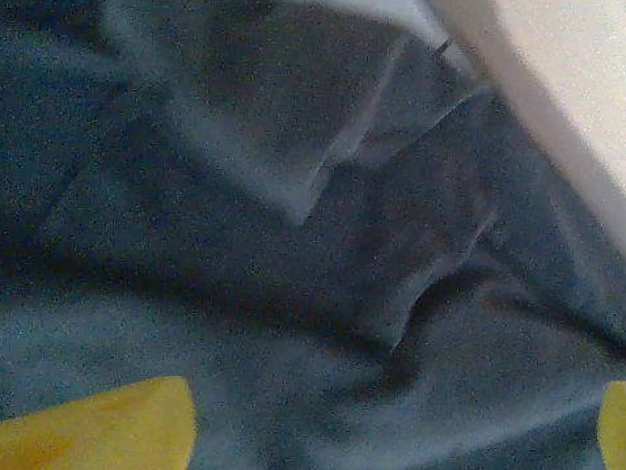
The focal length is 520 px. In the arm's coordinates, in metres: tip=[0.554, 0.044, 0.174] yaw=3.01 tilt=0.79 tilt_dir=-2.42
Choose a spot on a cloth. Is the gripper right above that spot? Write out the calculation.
Cloth: pixel (248, 194)
Spot straight below the gripper: (206, 329)
Error right in the image ≈ 0.019 m
Error up in the image ≈ 0.057 m
Image right, in the arm's axes = (cos(yaw), sin(yaw)) = (cos(3.01), sin(3.01)) = (-0.991, 0.131)
Image up, in the arm's axes = (-sin(yaw), cos(yaw)) = (-0.131, -0.991)
Move = error right × image right + error up × image up = 0.019 × (-0.991, 0.131) + 0.057 × (-0.131, -0.991) = (-0.026, -0.054) m
Goal = tip + move = (0.554, 0.044) + (-0.026, -0.054) = (0.528, -0.010) m
Distance to move = √((-0.026)² + (-0.054)²) = 0.060 m
Lined up (within 0.02 m)? 0.060 ≥ 0.02, so no
